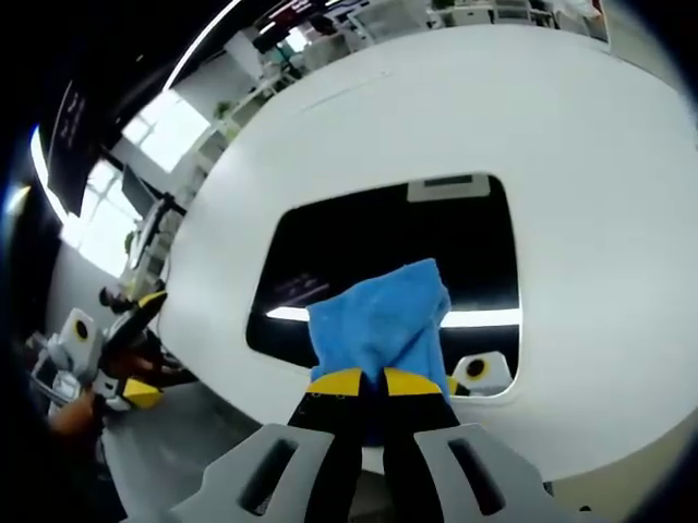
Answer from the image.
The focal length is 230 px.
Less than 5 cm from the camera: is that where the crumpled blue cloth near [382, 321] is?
No.
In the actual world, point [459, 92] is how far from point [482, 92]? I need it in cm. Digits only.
3.3
